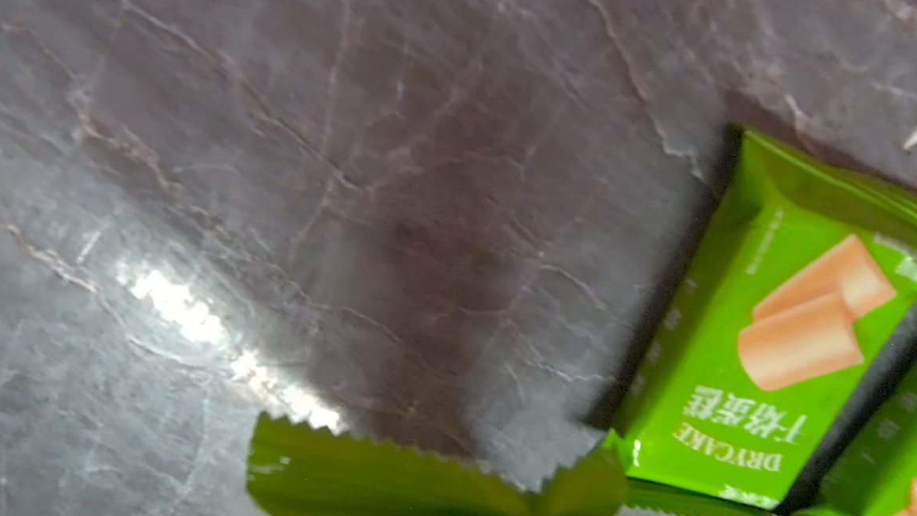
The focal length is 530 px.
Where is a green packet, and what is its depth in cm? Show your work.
Position in the image: (805, 282)
Opposite edges: (677, 292), (862, 375)
Size in pixels = sqrt((862 - 677)^2 + (375 - 292)^2) = 203 px
Actual size ≈ 4.4 cm
Distance = focal length * actual size / size in pixels = 530 * 4.4 / 203 = 11.5 cm
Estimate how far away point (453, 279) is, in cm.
11.5
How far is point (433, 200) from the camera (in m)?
0.109
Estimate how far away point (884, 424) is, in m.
0.130
